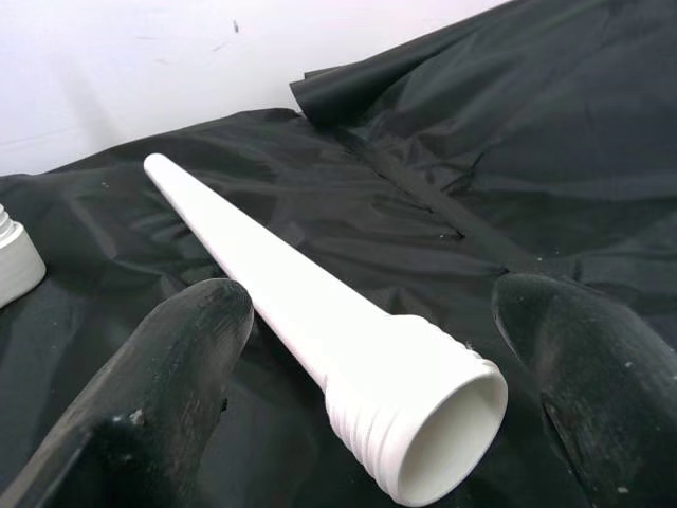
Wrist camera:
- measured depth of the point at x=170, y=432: 6.2 centimetres
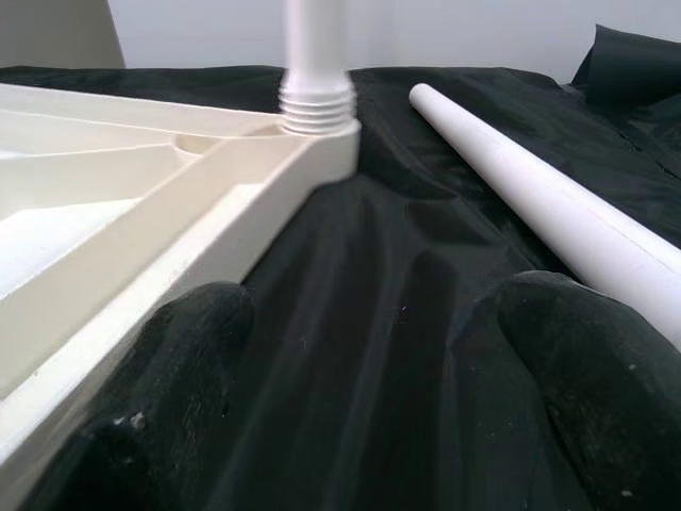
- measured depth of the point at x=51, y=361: 12.2 centimetres
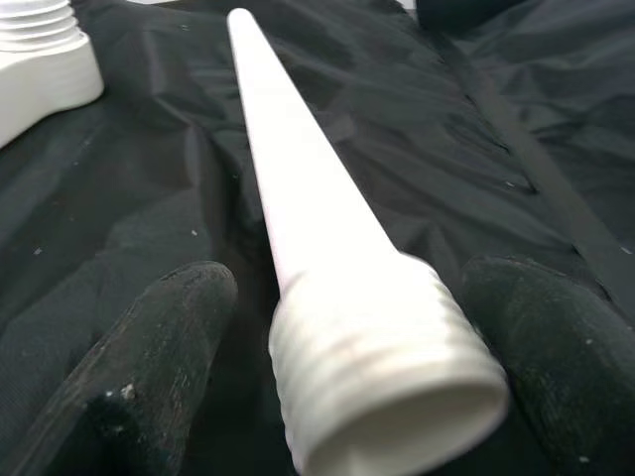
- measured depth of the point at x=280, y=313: 8.7 centimetres
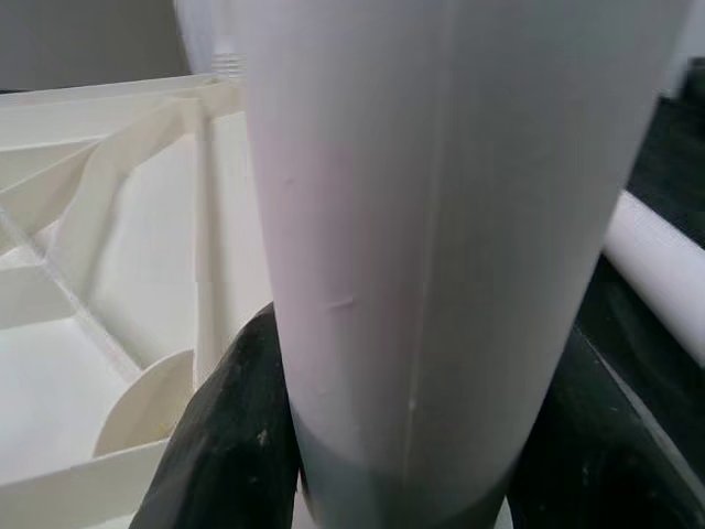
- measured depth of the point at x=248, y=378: 6.2 centimetres
